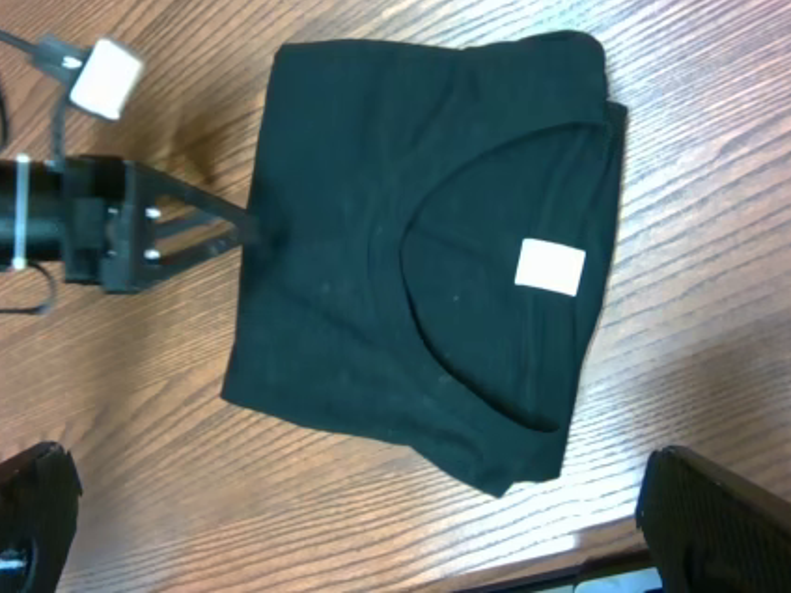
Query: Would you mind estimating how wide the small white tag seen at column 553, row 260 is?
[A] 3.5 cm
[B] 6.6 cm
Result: [A] 3.5 cm
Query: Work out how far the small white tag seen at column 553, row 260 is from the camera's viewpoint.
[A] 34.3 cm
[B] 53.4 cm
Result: [A] 34.3 cm
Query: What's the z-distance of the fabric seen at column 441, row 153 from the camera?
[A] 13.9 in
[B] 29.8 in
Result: [A] 13.9 in
